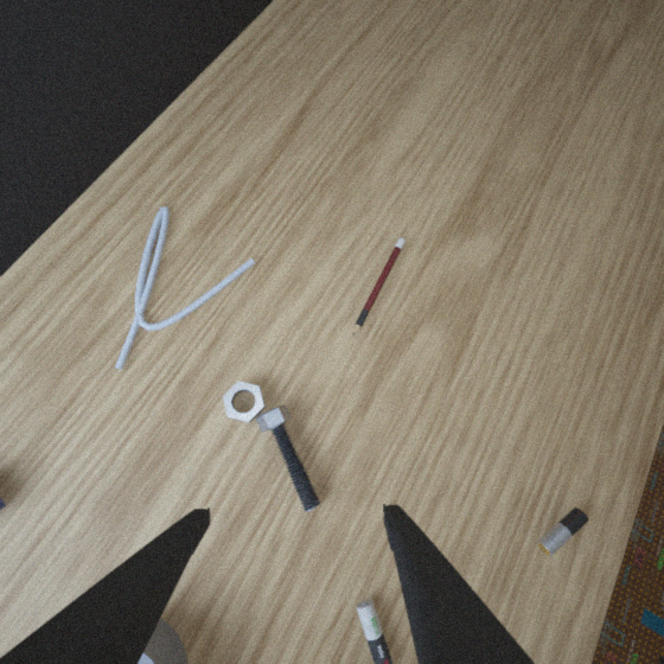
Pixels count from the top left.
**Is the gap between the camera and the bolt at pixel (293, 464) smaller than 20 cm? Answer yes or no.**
no

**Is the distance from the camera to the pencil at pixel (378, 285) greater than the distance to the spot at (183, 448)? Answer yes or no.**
yes

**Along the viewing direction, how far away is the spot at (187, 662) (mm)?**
about 298 mm

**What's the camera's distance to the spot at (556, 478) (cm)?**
about 37 cm

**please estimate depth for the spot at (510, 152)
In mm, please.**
about 470 mm

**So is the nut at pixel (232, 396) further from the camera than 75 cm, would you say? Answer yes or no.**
no

